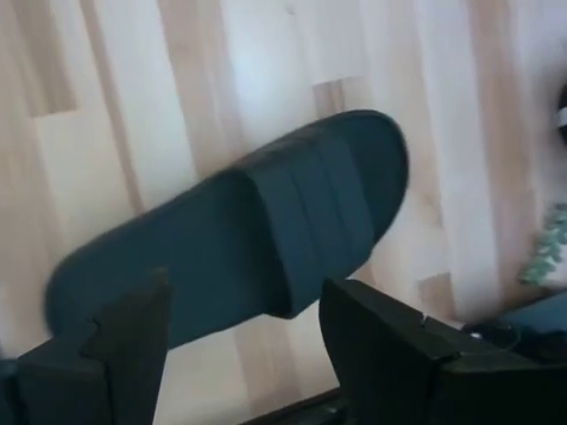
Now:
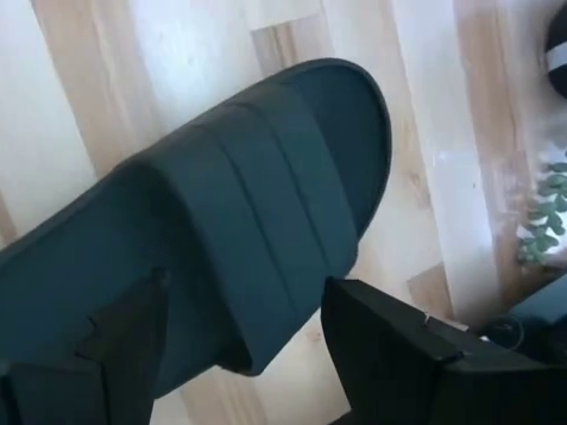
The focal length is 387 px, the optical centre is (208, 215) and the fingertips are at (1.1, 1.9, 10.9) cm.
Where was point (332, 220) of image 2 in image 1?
[356, 224]
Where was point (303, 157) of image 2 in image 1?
[339, 176]
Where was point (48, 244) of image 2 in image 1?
[164, 217]
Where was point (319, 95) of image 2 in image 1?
[356, 136]
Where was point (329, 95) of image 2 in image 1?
[364, 137]
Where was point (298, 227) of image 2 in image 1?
[331, 220]
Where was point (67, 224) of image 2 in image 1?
[177, 206]
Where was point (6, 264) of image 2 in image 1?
[133, 231]
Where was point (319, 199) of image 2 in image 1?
[347, 204]
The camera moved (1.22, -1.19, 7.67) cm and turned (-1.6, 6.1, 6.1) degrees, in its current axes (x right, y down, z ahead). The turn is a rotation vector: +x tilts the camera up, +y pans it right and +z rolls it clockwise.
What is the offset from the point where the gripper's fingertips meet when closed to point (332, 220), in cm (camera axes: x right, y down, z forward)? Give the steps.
Match in image 1: (356, 224)
Lens distortion: small
Corrected for the turn = (356, 224) rotated by (1.6, -6.1, -6.1) degrees = (310, 200)
Parallax in x = 310 - 332 = -22 px
Pixels from centre = 310 - 208 = 102 px
Depth = (focal length * move right - pixels from centre * move ahead) / parallax = (387 * 1.22 - 102 * 7.67) / (-22) = (472.14 - 782.34) / (-22) = -310.2 / (-22) = 14.1 cm
Right of the camera = (x - centre x) * depth / focal length = (332 - 208) * 14.1 / 387 = 4.5 cm
Down from the camera = (y - centre y) * depth / focal length = (220 - 215) * 14.1 / 387 = 0.2 cm
Offset = (right, down, depth) - fingertips = (4.5, 0.2, 14.1) - (1.1, 1.9, 10.9) = (3.4, -1.7, 3.2) cm
Between the fingers? no
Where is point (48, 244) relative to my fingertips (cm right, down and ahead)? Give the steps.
Match in image 1: (164, 217)
Lens distortion: small
Corrected for the turn = (164, 217) rotated by (1.6, -6.1, -6.1) degrees = (122, 213)
Parallax in x = 122 - 48 = 74 px
Pixels from centre = 122 - 208 = -86 px
Depth = (focal length * move right - pixels from centre * move ahead) / parallax = (387 * 1.22 - (-86) * 7.67) / 74 = (472.14 - (-659.62)) / 74 = 1131.76 / 74 = 15.3 cm
Right of the camera = (x - centre x) * depth / focal length = (48 - 208) * 15.3 / 387 = -6.3 cm
Down from the camera = (y - centre y) * depth / focal length = (244 - 215) * 15.3 / 387 = 1.1 cm
Offset = (right, down, depth) - fingertips = (-6.3, 1.1, 15.3) - (1.1, 1.9, 10.9) = (-7.4, -0.8, 4.4) cm
Between the fingers? no
